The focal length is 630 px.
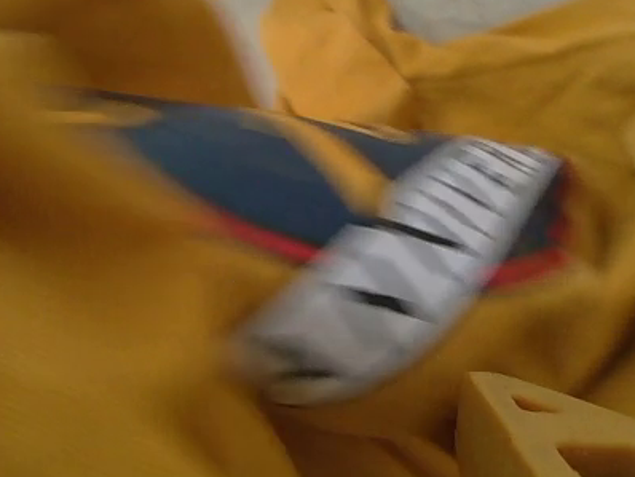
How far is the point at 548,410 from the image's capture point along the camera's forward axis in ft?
0.267

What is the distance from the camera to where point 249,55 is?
39.9cm

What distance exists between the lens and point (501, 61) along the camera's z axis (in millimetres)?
241

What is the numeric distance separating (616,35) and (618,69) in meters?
0.012

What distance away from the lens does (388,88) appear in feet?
0.917

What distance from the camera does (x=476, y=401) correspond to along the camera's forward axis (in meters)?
0.087

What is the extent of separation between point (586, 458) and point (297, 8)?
0.308 metres

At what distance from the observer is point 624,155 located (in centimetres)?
20.5

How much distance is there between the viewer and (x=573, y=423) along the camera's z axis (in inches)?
3.06

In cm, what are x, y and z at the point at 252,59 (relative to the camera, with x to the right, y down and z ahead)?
(-4.2, -11.5, 39.5)

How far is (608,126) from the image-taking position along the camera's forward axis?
210 millimetres

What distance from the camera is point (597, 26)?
0.710 ft

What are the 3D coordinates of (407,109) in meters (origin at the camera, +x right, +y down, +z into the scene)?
(0.039, -0.057, 0.271)

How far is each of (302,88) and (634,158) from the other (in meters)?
0.170

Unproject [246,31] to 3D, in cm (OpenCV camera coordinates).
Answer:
(-4.7, -13.7, 40.4)
